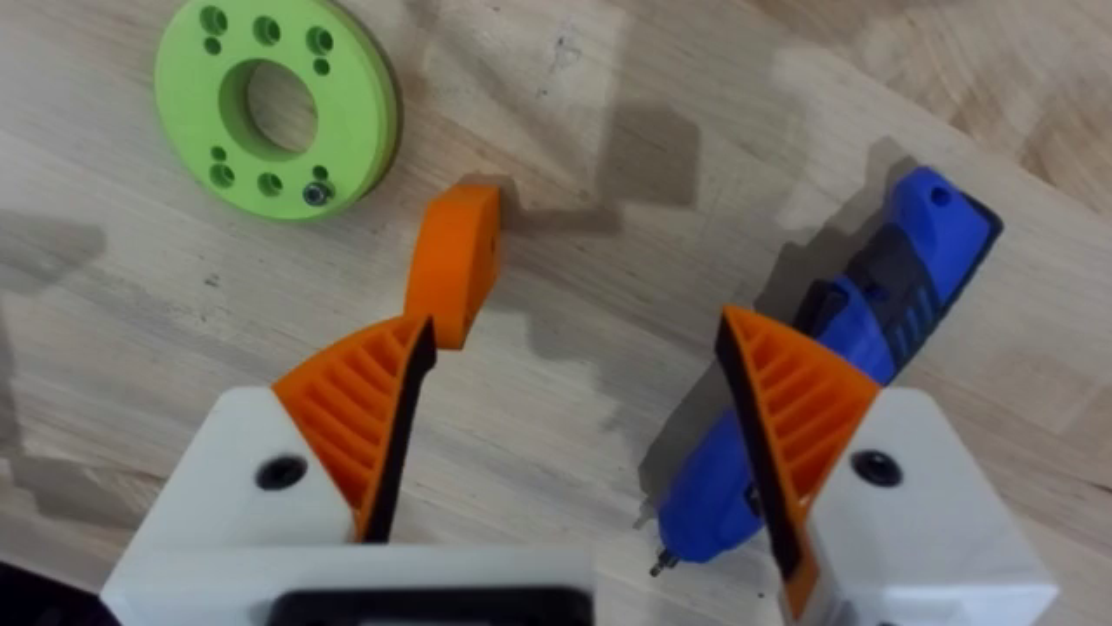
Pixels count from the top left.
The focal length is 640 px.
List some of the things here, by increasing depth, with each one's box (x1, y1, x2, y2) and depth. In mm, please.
small metal screw: [851, 450, 904, 487]; 82 mm
orange plastic part: [723, 306, 881, 619]; 94 mm
orange plastic part: [405, 184, 500, 350]; 206 mm
green plastic ring: [155, 0, 398, 221]; 234 mm
blue electric screwdriver: [650, 167, 1003, 576]; 246 mm
small metal screw: [302, 181, 332, 207]; 251 mm

